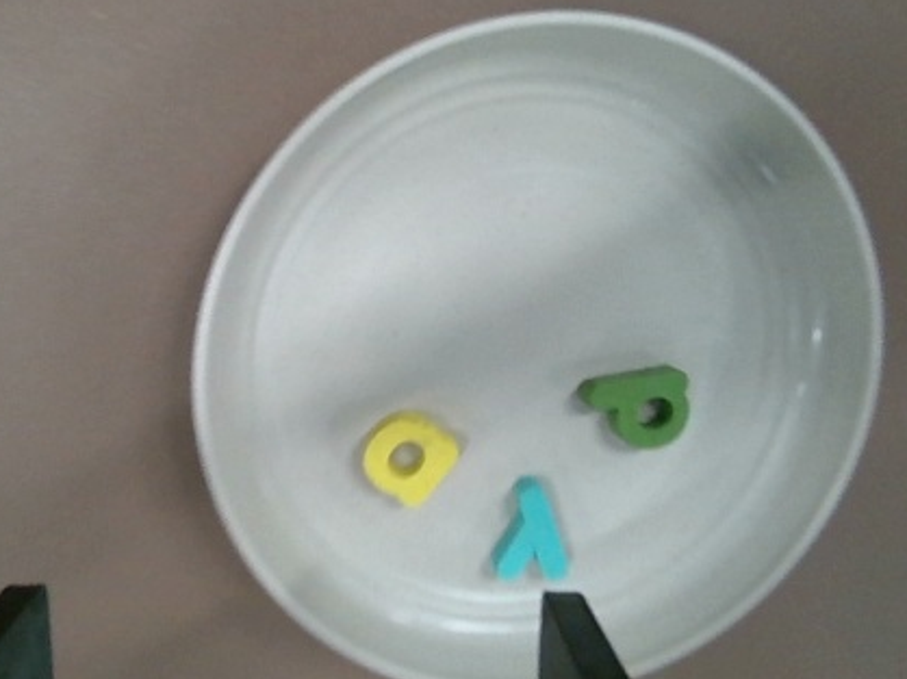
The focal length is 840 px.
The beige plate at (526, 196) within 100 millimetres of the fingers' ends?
nope
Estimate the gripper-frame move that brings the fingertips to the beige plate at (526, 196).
61 millimetres right, 81 millimetres up, 91 millimetres forward
